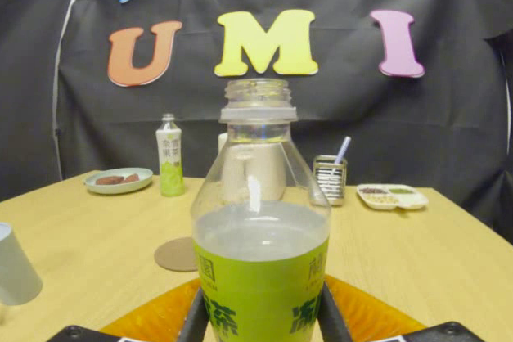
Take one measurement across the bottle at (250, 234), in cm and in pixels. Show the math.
Actual size ≈ 5.5 cm
Endpoints: (193, 234), (328, 234)
Size in pixels = 328 − 193 = 135 px
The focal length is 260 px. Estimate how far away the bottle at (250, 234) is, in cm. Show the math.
Distance from the camera = focal length × actual size / size in pixels = 260 × 5.5 / 135 = 10.6 cm
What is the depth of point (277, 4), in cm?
69.8
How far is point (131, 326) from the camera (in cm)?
8.1
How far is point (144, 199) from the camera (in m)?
0.582
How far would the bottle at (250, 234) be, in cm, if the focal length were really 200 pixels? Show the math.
Distance from the camera = focal length × actual size / size in pixels = 200 × 5.5 / 135 = 8.1 cm
